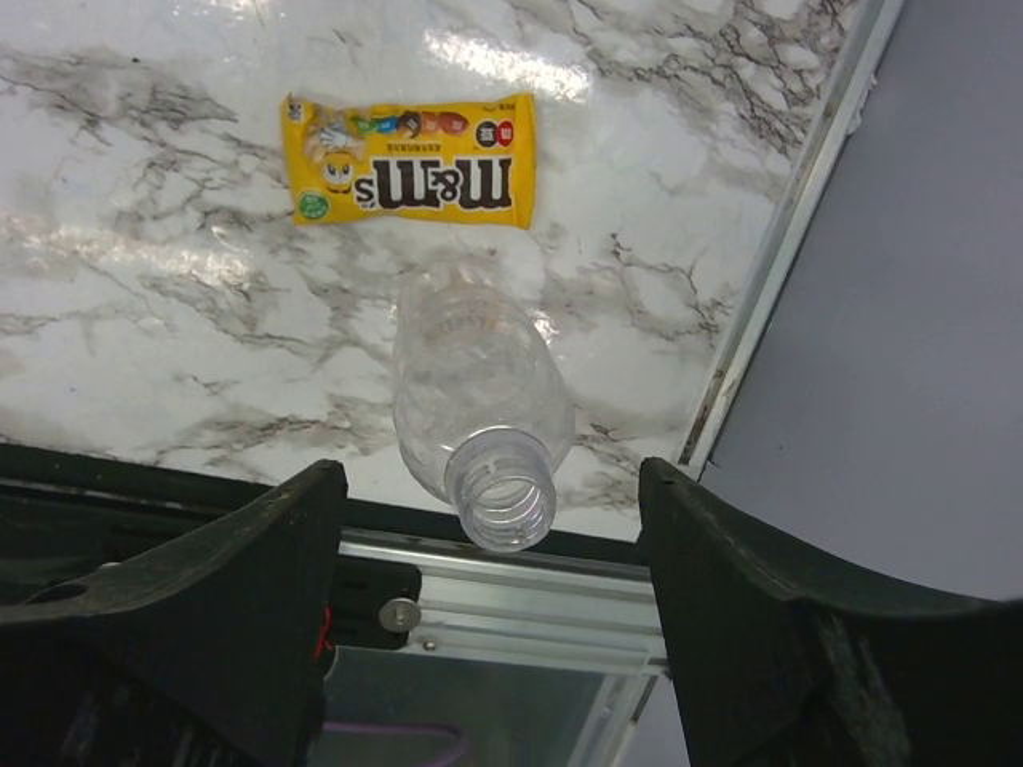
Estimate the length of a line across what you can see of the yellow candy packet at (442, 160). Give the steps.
True span: about 12.2 cm
Opposite edges: (286, 160), (534, 160)
Apparent span = 534 - 286 = 248 px
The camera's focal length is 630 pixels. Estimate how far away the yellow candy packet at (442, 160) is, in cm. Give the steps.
Depth = focal length * true span / apparent span = 630 * 12.2 / 248 = 31.0 cm
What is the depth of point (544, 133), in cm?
32.8
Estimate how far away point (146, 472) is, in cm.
38.0
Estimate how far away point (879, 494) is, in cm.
32.5
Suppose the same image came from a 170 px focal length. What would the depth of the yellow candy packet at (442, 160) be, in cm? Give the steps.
Depth = focal length * true span / apparent span = 170 * 12.2 / 248 = 8.4 cm
